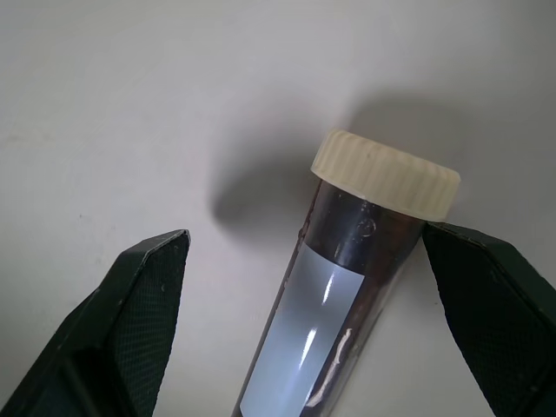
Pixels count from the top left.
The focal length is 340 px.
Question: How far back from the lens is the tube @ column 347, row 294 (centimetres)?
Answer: The tube @ column 347, row 294 lies at roughly 8.9 cm from the camera.

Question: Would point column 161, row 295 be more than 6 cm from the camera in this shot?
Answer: Yes

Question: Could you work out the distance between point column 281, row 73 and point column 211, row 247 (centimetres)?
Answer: The real-world distance between point column 281, row 73 and point column 211, row 247 is approximately 6.3 cm.

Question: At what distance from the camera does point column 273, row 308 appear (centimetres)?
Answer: By my estimate, point column 273, row 308 is 12.1 cm from the camera.

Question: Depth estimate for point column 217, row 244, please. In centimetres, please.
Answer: Along the camera's viewing axis, point column 217, row 244 is 12.3 cm out.

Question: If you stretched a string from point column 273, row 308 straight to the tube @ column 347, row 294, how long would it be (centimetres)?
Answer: Taking depth into account, point column 273, row 308 and the tube @ column 347, row 294 are 3.9 cm apart.

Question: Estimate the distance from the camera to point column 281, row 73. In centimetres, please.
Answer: In camera coordinates, point column 281, row 73 has a depth of 10.5 cm.

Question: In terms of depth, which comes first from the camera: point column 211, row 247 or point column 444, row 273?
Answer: Weighing point column 211, row 247 against point column 444, row 273 for camera distance, the nearer is point column 444, row 273.

